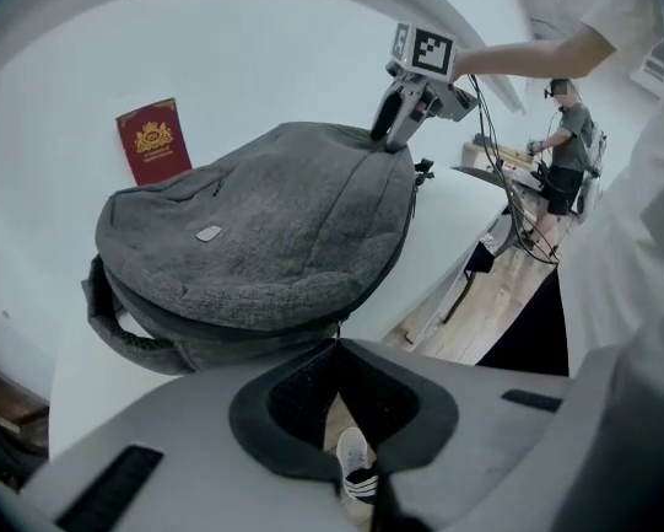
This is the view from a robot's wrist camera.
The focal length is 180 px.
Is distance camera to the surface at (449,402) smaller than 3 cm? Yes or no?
no
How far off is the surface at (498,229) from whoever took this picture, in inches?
around 29.4 in
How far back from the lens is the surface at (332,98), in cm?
around 50.3 cm
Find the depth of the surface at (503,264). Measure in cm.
around 108.3 cm
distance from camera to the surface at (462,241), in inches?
around 7.1 in
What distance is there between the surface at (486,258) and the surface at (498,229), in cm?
around 24.9 cm
